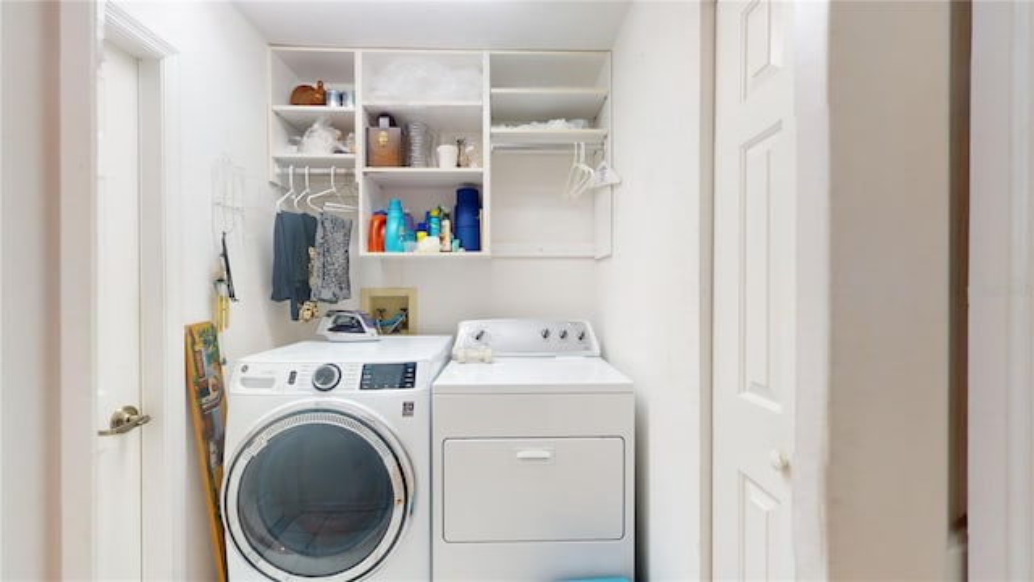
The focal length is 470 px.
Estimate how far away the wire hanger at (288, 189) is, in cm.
233.0
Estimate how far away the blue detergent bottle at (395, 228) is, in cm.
232.6
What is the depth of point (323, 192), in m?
2.40
